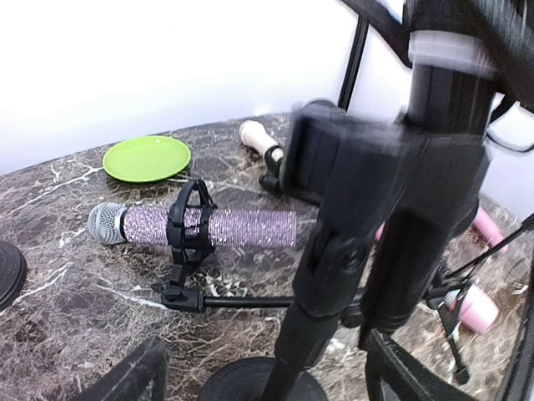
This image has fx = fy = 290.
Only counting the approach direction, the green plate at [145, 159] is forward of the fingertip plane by 0.383 m.
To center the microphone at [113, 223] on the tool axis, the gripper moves 0.162 m left and 0.049 m down.
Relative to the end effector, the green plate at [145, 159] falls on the left.
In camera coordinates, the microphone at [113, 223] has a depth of 0.282 m.
